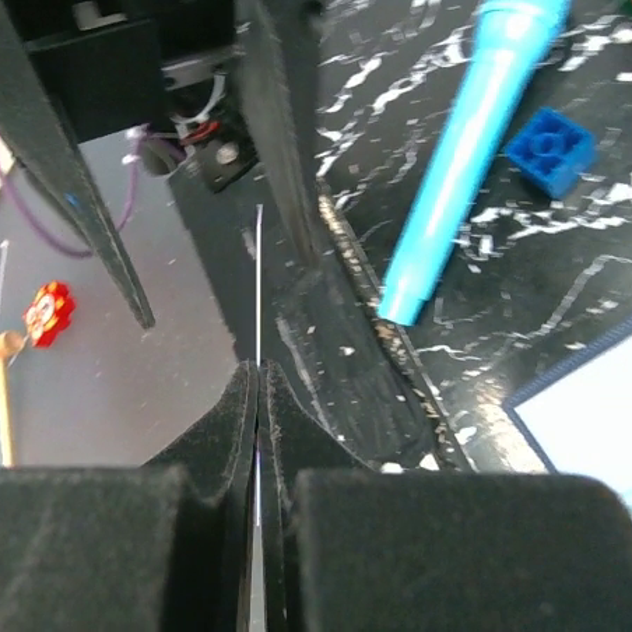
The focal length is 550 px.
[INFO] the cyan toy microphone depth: 340 mm.
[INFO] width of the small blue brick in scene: 43 mm.
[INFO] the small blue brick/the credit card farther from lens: The credit card.
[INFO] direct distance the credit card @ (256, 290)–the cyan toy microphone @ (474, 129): 211 mm.
